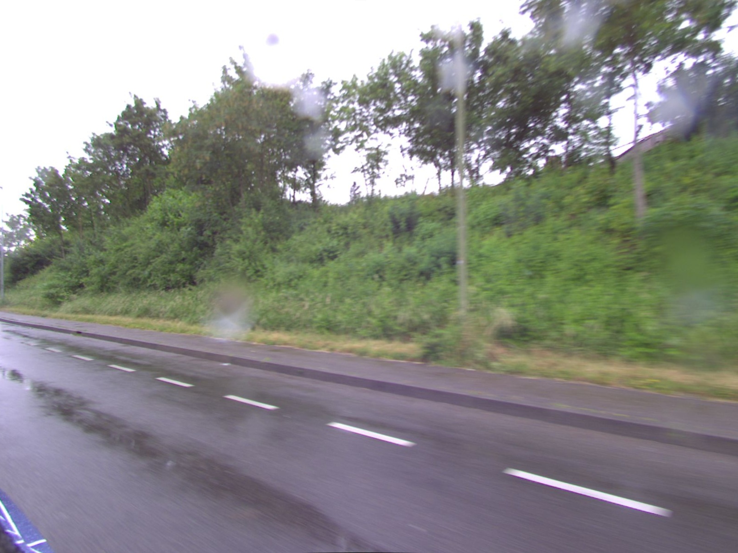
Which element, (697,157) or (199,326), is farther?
(199,326)

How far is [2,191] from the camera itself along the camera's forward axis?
3137 centimetres

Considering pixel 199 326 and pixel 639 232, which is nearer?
pixel 639 232

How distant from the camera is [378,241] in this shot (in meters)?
14.5

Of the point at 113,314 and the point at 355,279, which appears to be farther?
the point at 113,314

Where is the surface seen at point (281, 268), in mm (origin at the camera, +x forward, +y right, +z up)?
(14883, -2834, 239)

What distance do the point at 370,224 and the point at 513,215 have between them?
20.0ft

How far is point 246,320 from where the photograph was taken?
12568 mm

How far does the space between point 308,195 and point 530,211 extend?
16287mm

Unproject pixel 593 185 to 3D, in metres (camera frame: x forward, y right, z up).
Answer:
(12.80, 6.20, 2.45)

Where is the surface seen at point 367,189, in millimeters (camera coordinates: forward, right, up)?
(22929, -68, 4234)

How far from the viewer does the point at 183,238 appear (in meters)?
20.0

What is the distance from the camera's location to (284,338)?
36.3ft

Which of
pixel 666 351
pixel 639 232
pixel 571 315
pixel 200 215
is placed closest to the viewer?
pixel 666 351

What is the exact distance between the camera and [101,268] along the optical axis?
23040 mm

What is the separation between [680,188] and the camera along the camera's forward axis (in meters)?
10.4

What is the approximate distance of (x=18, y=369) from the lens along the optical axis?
336 inches

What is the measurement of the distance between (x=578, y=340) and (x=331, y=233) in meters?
11.0

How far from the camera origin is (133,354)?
1054 cm

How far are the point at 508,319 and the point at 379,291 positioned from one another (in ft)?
13.6

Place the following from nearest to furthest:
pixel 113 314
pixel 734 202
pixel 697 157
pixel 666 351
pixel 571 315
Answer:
pixel 666 351 < pixel 571 315 < pixel 734 202 < pixel 697 157 < pixel 113 314

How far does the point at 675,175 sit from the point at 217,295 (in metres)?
13.2

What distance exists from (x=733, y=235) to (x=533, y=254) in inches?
126
